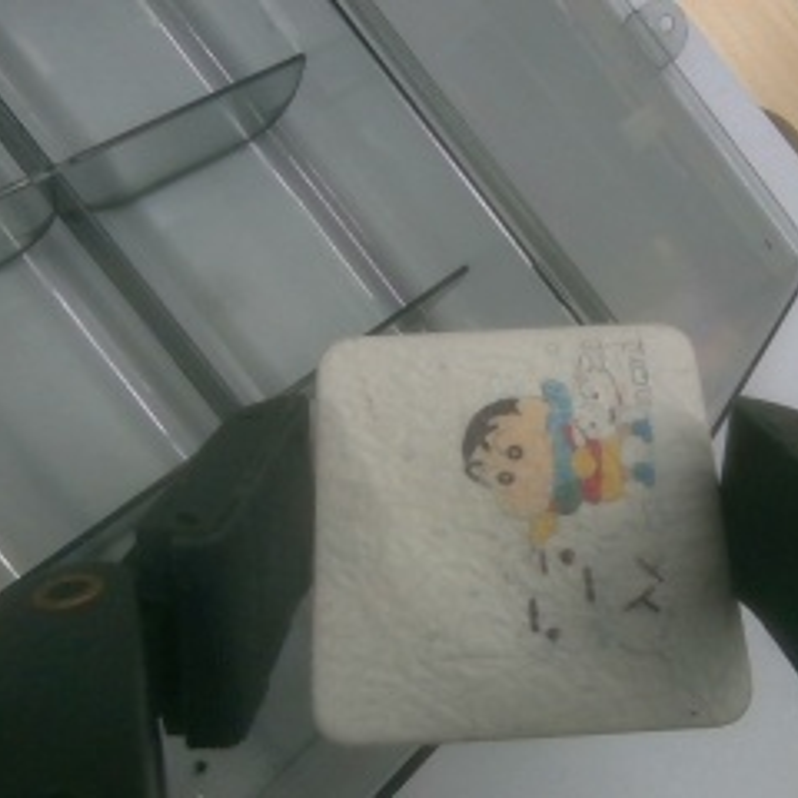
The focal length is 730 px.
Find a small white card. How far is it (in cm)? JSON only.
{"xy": [527, 610], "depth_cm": 8.4}
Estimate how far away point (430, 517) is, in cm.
8.7
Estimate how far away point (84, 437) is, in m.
0.146
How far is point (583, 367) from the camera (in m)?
0.094
